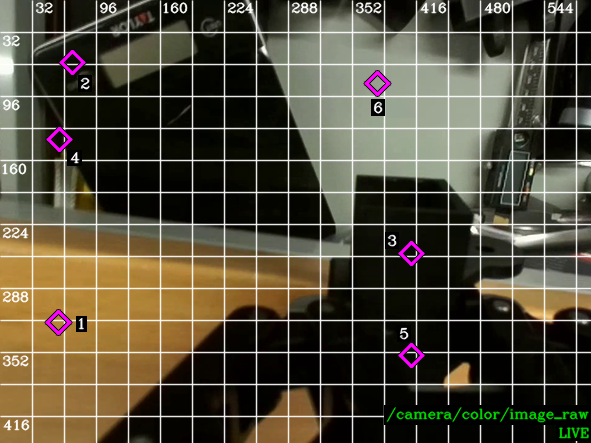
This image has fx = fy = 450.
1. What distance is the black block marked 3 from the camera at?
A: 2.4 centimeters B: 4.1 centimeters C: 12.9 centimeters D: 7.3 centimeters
C
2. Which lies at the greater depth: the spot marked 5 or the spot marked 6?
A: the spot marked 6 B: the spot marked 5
A
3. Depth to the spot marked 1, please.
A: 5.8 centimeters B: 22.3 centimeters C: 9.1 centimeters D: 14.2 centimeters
B
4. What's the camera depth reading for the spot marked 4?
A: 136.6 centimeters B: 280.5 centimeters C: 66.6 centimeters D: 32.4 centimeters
D
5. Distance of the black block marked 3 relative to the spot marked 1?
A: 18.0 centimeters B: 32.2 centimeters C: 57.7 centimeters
A
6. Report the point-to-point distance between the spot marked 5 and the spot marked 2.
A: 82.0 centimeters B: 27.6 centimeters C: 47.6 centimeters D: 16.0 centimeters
B
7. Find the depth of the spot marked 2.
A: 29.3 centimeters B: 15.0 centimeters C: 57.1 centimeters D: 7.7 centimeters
A
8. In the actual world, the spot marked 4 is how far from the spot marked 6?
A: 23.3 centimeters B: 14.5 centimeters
A
